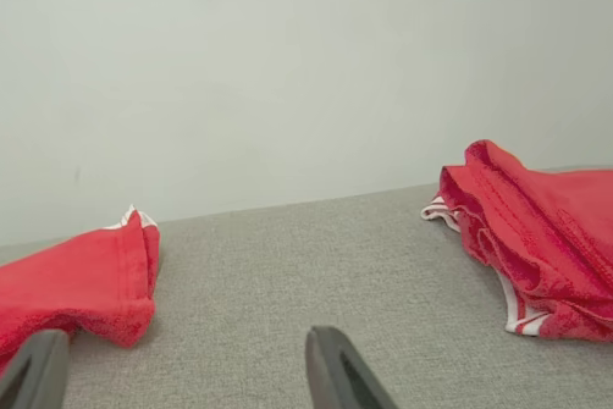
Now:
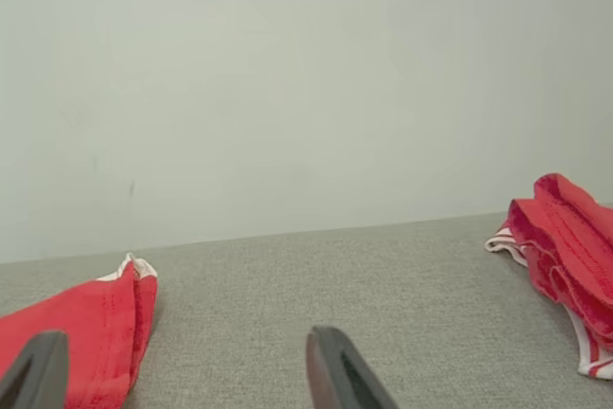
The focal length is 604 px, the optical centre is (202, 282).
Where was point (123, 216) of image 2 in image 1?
[70, 203]
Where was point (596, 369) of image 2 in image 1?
[522, 326]
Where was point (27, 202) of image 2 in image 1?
out of view
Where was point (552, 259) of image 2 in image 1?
[480, 222]
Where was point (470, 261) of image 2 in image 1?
[406, 230]
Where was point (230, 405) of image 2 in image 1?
[167, 381]
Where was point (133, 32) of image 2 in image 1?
[69, 13]
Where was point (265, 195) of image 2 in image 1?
[212, 176]
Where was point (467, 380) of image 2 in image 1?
[400, 343]
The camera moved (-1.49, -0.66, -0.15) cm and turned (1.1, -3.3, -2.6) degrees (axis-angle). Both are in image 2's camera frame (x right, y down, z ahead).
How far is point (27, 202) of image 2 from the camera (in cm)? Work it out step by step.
Same point in image 1: out of view, so can't triangulate
Depth by eye ≈ 65.8 cm
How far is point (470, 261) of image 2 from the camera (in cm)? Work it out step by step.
Same point in image 1: (406, 230)
Lens distortion: small
Without the rotation = (406, 230) rotated by (-1.1, 3.3, 2.6) degrees = (447, 251)
Disparity in x = 447 − 470 = -23 px
Pixels from centre = 447 − 202 = 245 px
Depth = (focal length × move right − pixels from centre × move ahead) ÷ disparity = (604 × (-1.49) − 245 × (-0.15)) ÷ (-23) = (-899.96 − (-36.75)) ÷ (-23) = -863.21 ÷ (-23) = 37.5 cm
